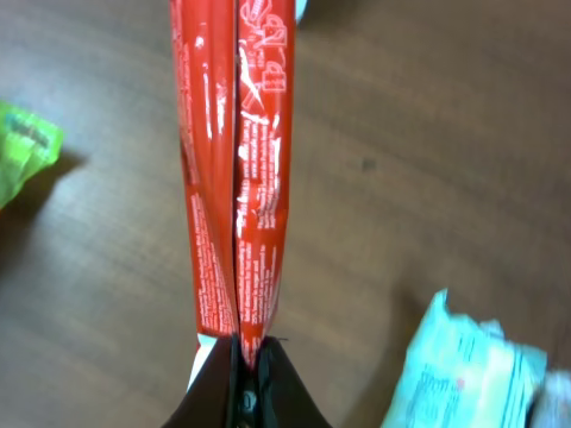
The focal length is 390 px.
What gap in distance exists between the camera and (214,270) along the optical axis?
0.088 meters

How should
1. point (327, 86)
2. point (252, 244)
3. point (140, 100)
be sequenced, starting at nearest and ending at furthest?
point (252, 244)
point (140, 100)
point (327, 86)

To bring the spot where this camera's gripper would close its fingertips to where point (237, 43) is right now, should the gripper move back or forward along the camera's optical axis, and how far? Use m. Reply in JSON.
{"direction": "back", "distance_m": 0.017}

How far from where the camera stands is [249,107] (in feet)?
0.262

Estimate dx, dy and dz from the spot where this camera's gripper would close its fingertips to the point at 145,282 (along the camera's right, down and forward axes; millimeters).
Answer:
(-88, 13, 165)

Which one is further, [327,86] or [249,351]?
[327,86]

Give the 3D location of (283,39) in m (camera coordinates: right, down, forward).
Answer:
(-0.001, -0.036, 0.079)

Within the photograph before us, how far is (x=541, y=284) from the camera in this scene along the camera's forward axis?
11.68 inches

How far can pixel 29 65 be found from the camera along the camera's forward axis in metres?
0.293

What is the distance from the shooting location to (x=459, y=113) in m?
0.329

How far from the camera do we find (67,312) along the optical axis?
247 millimetres

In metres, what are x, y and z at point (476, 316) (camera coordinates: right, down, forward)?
(0.133, 0.072, 0.284)

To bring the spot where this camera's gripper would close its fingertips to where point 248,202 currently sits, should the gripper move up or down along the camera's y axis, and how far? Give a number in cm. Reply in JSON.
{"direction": "up", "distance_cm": 3.7}

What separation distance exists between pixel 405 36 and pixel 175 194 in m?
0.241

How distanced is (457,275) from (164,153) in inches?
9.20

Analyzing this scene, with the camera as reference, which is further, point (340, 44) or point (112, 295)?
point (340, 44)

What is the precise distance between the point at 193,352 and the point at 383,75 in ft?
0.868

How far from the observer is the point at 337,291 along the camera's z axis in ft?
0.904

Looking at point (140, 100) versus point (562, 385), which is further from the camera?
point (140, 100)

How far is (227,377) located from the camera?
2.75 inches

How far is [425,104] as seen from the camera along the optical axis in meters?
0.328

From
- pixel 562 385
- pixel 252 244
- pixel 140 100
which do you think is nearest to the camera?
pixel 252 244

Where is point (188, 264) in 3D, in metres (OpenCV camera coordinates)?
(-0.069, 0.036, 0.267)

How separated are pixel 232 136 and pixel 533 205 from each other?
30.8 cm

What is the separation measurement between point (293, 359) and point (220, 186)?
206 mm

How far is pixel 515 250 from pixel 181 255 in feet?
0.807

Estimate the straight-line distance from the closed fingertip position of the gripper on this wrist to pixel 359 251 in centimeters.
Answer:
20.2
